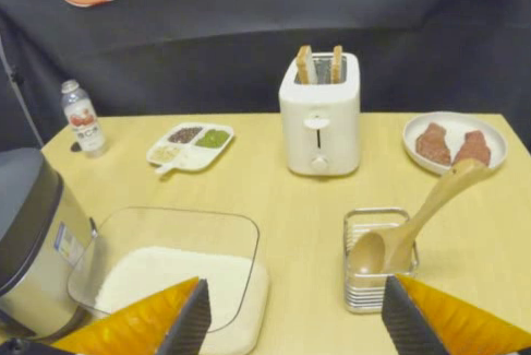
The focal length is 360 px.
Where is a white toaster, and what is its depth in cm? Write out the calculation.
Position in the image: (316, 105)
Opposite edges: (281, 114), (359, 114)
Span in pixels = 359 - 281 = 78 px
Actual span ≈ 12.0 cm
Distance from the camera = focal length * actual span / span in pixels = 360 * 12.0 / 78 = 55.4 cm
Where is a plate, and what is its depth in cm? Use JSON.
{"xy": [457, 123], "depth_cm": 68.2}
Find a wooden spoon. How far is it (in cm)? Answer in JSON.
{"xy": [379, 255], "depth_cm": 35.0}
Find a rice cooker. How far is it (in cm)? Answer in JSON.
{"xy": [11, 222], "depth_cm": 26.9}
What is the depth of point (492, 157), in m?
0.573
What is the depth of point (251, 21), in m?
0.820
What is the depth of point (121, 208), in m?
0.570
